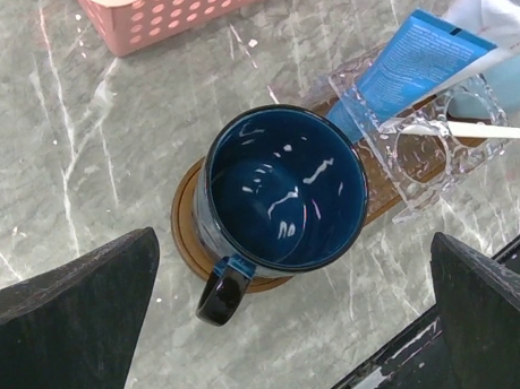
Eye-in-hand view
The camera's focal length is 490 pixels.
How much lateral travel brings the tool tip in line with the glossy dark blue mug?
It comes to 1.5 cm to the left.
